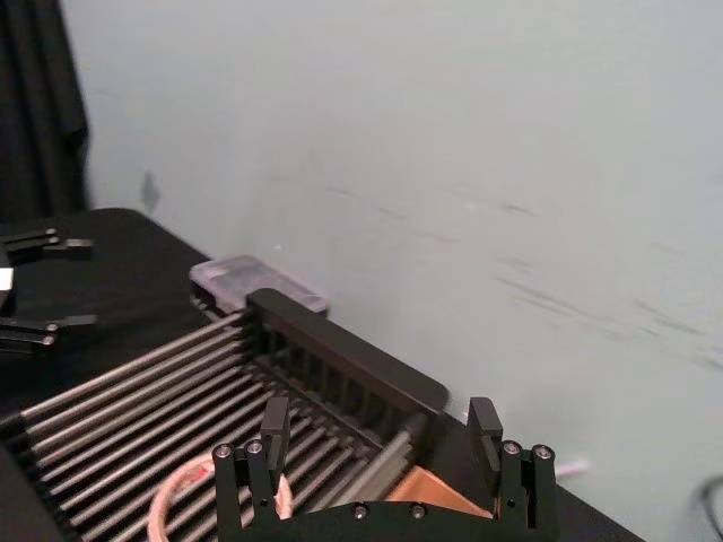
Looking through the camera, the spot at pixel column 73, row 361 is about four hundred fifty-two millimetres away.
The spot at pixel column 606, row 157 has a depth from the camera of two hundred ninety-five millimetres.
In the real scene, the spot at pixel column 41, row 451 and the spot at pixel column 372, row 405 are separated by two hundred forty millimetres, point to point.
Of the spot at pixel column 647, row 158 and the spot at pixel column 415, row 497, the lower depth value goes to the spot at pixel column 647, row 158.
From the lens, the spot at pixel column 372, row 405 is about three hundred seventy-one millimetres away.
